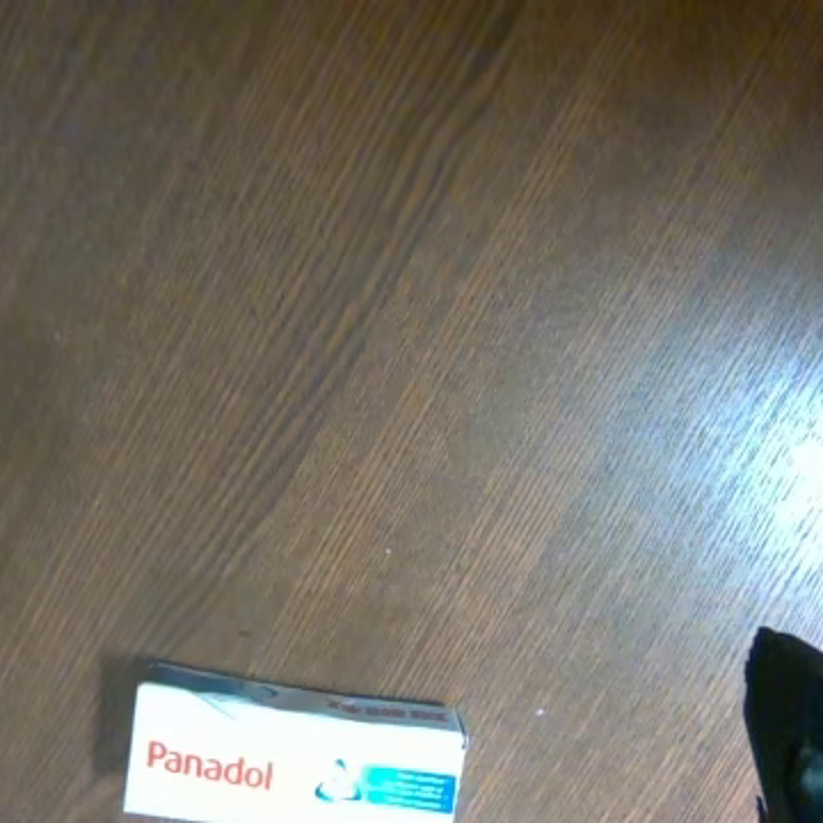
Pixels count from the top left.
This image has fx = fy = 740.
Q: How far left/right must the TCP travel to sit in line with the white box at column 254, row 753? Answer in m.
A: Left: 0.029 m
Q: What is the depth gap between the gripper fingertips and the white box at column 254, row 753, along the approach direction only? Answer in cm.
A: About 11.9 cm
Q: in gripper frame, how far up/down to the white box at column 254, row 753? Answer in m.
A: Down: 0.153 m
